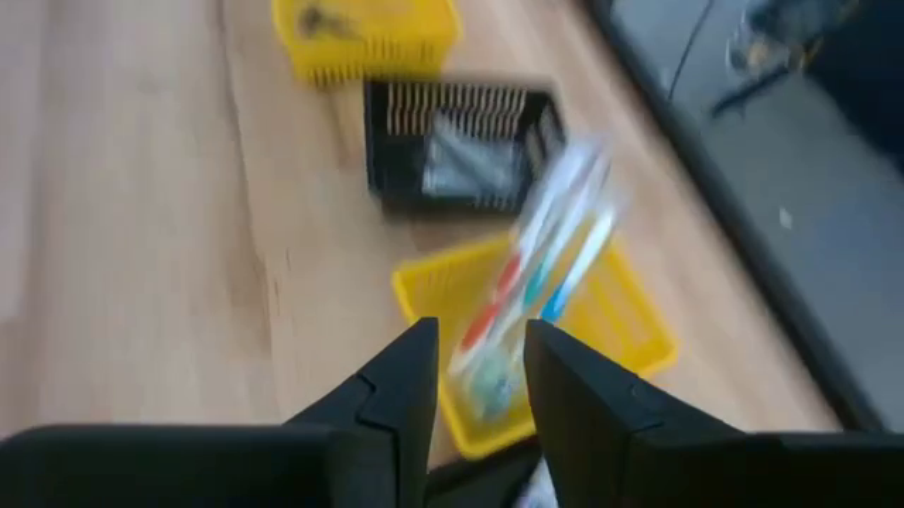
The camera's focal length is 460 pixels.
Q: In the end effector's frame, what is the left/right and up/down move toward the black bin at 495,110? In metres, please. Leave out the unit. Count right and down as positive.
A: +0.03, -0.04
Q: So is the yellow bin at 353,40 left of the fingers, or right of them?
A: left
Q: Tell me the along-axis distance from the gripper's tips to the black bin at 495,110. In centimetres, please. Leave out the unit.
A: 31
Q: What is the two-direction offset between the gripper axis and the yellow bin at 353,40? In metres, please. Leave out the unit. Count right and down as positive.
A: -0.09, -0.09
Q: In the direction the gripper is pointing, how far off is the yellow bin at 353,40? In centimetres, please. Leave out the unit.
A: 31
